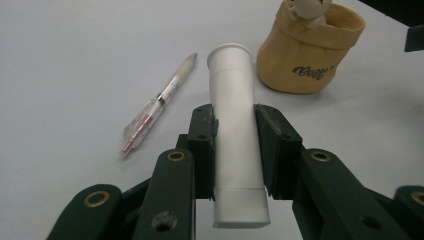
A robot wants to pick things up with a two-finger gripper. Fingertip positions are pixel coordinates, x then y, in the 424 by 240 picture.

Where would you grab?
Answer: [[152, 90], [184, 100]]

